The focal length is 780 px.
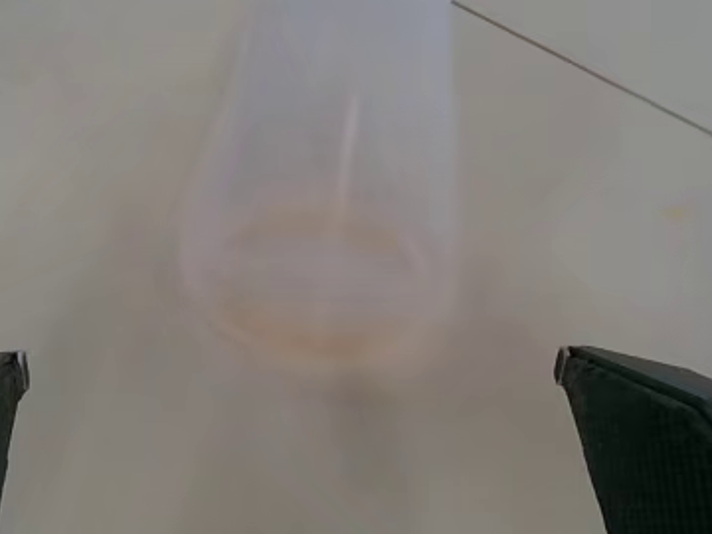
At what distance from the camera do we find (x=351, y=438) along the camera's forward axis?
0.660 ft

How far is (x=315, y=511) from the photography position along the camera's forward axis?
182 millimetres

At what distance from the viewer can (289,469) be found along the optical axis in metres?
0.191

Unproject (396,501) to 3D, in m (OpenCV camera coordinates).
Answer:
(0.009, 0.056, 0.186)

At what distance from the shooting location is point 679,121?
1.150 ft

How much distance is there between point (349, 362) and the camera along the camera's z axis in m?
0.221

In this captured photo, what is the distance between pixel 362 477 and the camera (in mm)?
191

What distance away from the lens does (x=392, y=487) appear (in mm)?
190

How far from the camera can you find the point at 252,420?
0.202m

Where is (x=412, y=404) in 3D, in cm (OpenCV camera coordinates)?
(1.5, 3.7, 21.2)

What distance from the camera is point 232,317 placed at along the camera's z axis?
0.747 feet
